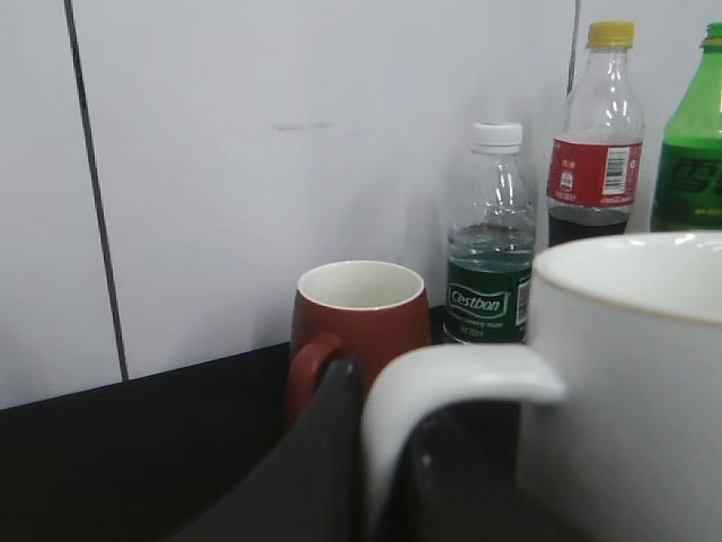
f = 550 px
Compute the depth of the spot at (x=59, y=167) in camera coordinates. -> ~19.4 cm
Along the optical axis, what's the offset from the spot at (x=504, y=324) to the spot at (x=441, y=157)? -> ~5.1 cm
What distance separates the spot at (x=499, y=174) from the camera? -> ~20.4 cm
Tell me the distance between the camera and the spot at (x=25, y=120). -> ~18.6 cm
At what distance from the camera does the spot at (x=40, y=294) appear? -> ~20.3 cm
